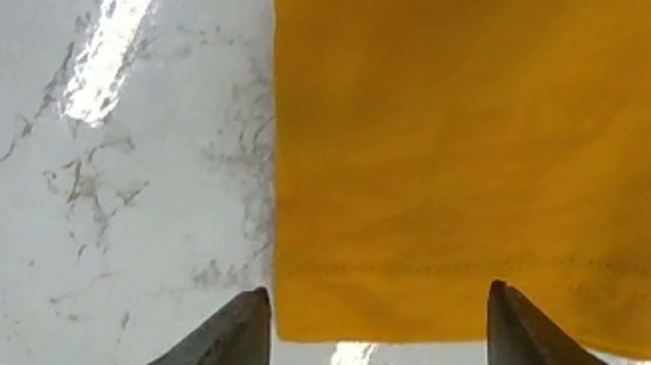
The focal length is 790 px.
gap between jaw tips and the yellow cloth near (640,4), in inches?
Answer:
3.4 inches
